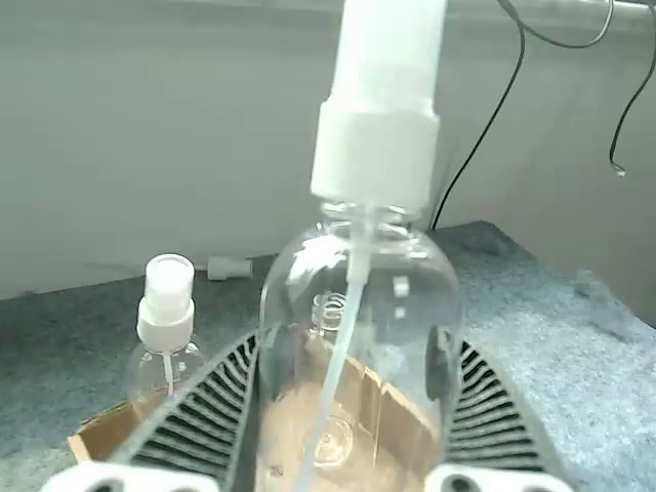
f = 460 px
> Let me know the depth of the capped bottle located at x=165, y=339. In centimetres, please.
Approx. 19.8 cm
> i need the depth for pixel x=308, y=317
In centimetres, please.
Approx. 8.8 cm
> What is the distance between the camera and pixel x=299, y=22? In centimetres, please.
Approx. 38.4 cm
> Tell me if pixel x=189, y=135 is beyond 20 cm from the camera.
Yep
> In this image, which is closer: pixel x=231, y=290 or pixel x=278, y=365?
Pixel x=278, y=365
> Straight-line distance, the capped bottle located at x=165, y=339 to pixel x=278, y=365? In centimetres, please.
Approx. 12.2 cm
